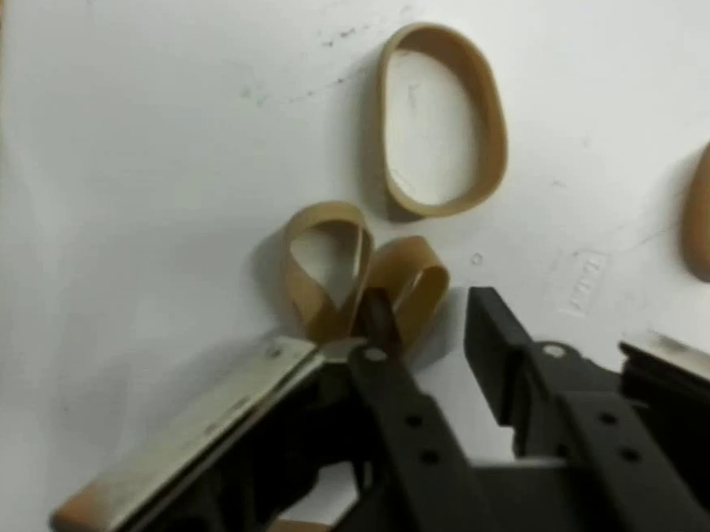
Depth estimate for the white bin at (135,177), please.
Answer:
158 millimeters
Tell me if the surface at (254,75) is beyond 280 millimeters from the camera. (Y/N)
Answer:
N
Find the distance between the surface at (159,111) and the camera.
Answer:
153 millimeters
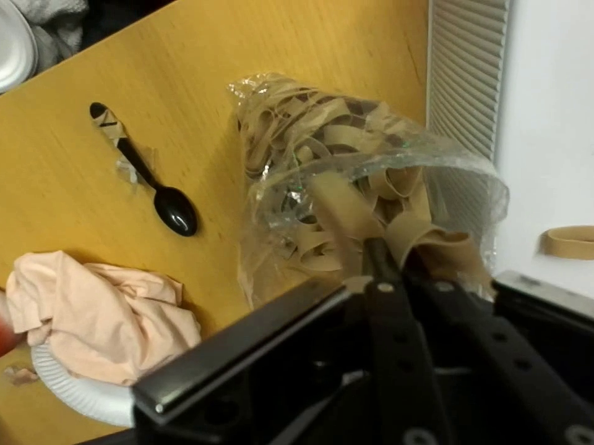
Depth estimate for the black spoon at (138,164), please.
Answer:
449 millimeters
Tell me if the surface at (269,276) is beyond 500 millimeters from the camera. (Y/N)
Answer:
N
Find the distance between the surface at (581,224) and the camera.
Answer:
295 millimeters
